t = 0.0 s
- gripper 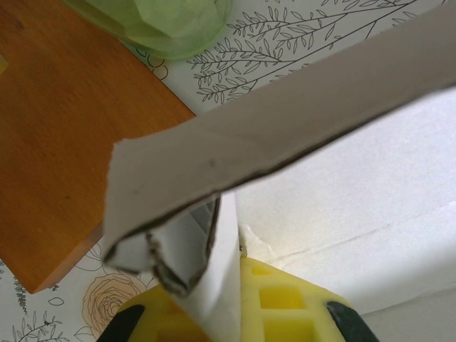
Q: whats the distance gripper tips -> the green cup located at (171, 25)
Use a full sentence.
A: The separation between the fingertips and the green cup located at (171, 25) measures 9.3 cm.
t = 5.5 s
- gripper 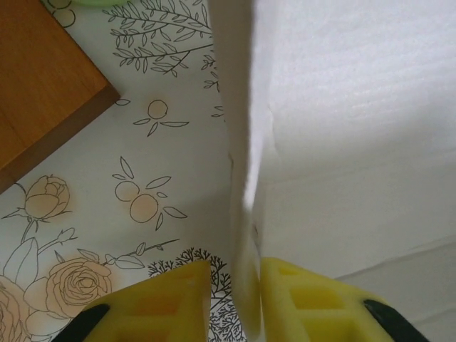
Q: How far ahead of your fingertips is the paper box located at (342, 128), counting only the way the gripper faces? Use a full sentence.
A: Moving straight along its axis, the tool tip reaches the level of the paper box located at (342, 128) after 5.4 cm.
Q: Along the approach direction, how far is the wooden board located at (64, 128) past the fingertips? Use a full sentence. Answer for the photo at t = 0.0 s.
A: The remaining forward travel before the fingers are even with the wooden board located at (64, 128) is 6.0 cm.
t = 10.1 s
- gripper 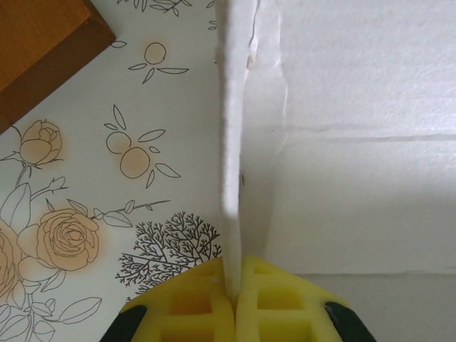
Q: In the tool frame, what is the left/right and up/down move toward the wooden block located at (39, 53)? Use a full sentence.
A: For a straight-on approach to the wooden block located at (39, 53), shift the end effector 6.4 cm to the left and 6.7 cm up.
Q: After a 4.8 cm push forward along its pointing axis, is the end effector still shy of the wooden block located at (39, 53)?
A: No
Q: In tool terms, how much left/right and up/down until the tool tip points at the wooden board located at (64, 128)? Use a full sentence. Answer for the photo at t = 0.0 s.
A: To face the wooden board located at (64, 128) head-on, the hand should translate 8.3 cm to the left and 3.2 cm up.
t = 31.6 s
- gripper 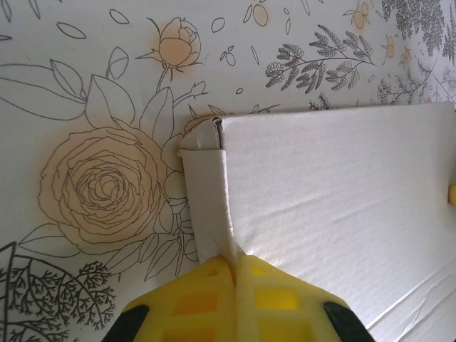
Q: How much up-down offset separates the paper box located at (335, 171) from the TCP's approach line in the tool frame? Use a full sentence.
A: In the gripper frame, the vertical correction needed to align with the paper box located at (335, 171) is 2.0 cm up.
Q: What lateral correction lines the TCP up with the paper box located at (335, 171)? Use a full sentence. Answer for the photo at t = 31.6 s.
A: Measured left/right from the fingertips, the paper box located at (335, 171) sits 4.3 cm to the right.
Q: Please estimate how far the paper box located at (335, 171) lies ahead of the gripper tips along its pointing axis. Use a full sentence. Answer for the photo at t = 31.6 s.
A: Ignoring sideways offset, the paper box located at (335, 171) is ahead of the fingertips along the gripper's axis by 3.8 cm.
